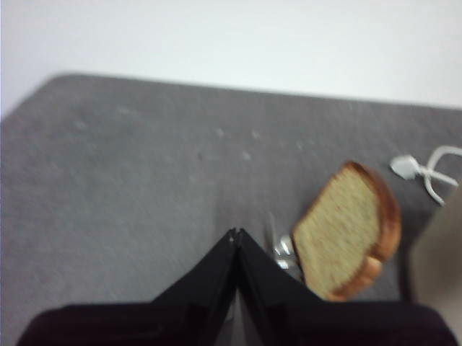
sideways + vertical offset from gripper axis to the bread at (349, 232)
right by 10.0 cm and down by 8.2 cm
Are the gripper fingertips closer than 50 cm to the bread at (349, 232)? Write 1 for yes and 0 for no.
1
